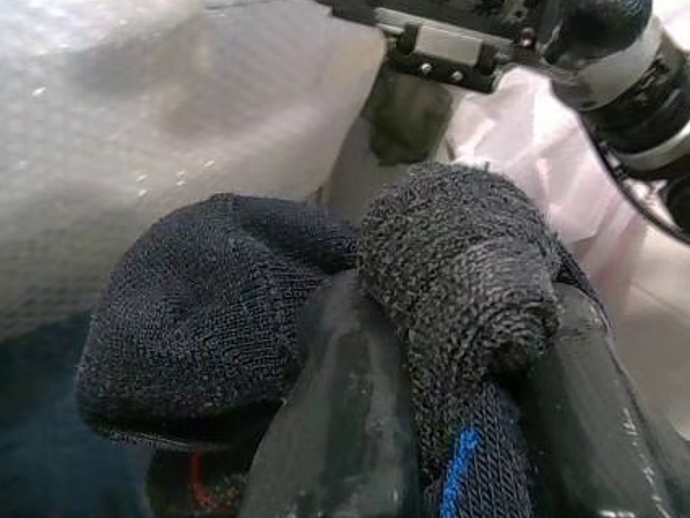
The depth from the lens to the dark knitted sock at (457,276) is 0.069 m.
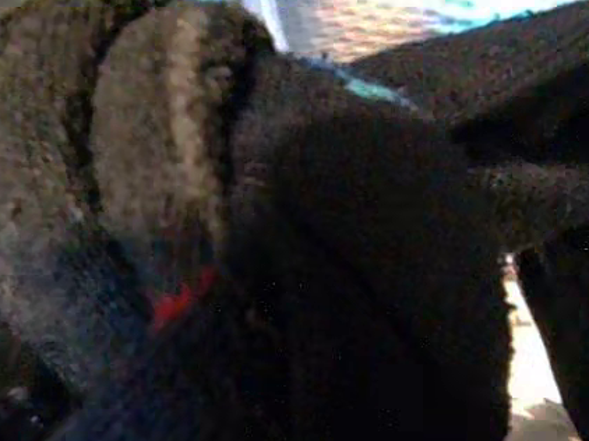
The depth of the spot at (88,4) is 0.060 m.
